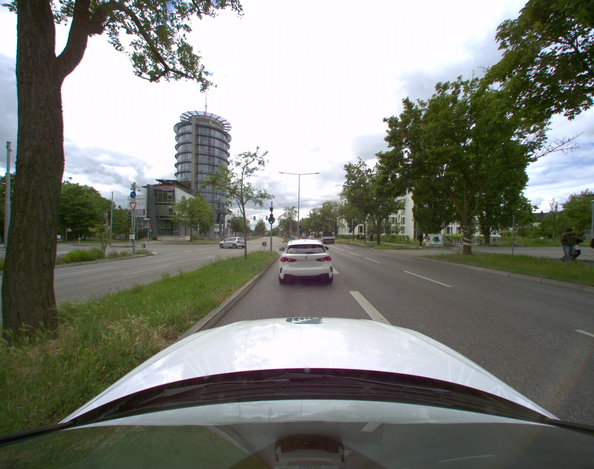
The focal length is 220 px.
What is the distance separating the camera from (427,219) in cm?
2765

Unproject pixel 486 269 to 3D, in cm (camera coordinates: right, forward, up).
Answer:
(751, 901, -147)

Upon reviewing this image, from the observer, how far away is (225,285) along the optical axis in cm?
627

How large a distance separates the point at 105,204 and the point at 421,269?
64078 millimetres

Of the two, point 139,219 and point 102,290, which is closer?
point 102,290

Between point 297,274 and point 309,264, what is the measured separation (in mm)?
455

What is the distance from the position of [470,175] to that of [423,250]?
7.73m

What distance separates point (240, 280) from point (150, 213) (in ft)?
216

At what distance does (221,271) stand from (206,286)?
2924 mm

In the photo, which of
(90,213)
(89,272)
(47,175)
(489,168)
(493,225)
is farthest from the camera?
(90,213)

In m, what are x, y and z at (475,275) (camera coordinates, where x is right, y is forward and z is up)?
(6.50, 8.29, -1.55)

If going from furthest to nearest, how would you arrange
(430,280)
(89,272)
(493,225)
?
(493,225) → (89,272) → (430,280)

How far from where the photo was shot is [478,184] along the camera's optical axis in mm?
13929

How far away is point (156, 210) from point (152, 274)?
62.2 m

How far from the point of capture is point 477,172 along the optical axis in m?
13.3

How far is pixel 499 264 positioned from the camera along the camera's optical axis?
9.31m

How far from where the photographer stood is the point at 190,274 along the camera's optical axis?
23.1 feet

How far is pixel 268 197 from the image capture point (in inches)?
501

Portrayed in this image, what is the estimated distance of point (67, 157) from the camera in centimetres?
304

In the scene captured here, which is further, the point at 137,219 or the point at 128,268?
the point at 137,219

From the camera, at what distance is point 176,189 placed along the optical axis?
2419 inches

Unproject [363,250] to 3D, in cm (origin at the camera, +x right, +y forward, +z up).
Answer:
(630, 2238, -173)

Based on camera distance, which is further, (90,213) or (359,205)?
(90,213)
